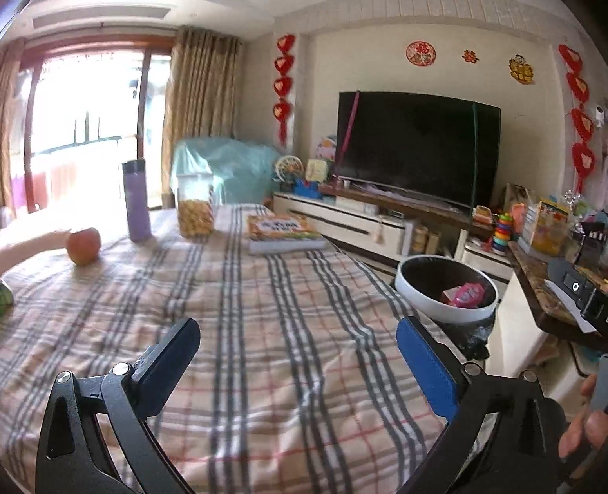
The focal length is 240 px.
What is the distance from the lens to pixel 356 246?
1690 mm

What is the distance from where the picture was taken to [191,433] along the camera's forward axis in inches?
5.51

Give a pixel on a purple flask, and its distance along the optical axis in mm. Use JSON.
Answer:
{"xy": [135, 199], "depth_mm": 461}

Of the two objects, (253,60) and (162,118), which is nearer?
(162,118)

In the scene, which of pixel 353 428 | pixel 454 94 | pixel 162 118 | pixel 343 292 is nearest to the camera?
pixel 353 428

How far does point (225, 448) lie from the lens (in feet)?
0.434

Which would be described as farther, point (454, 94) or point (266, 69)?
point (266, 69)

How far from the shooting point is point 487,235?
113.2 centimetres

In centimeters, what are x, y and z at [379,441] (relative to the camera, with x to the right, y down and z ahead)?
(6.6, 16.5, 14.9)

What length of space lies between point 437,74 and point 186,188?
6.233 ft

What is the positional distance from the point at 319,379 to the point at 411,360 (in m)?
0.150

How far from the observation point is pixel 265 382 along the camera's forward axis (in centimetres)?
20.9

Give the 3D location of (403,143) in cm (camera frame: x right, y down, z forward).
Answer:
(69.0, -70.8, 145.9)

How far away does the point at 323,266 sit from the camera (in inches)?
16.88

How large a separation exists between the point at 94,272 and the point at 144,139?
2.446 m

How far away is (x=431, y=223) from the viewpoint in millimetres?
1527

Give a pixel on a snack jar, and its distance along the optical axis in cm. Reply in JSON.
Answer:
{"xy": [195, 205], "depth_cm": 51.9}

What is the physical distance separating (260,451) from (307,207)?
71.68 inches

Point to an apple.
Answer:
(84,245)

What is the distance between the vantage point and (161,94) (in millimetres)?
2167

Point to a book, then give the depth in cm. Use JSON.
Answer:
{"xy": [284, 233], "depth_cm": 52.5}
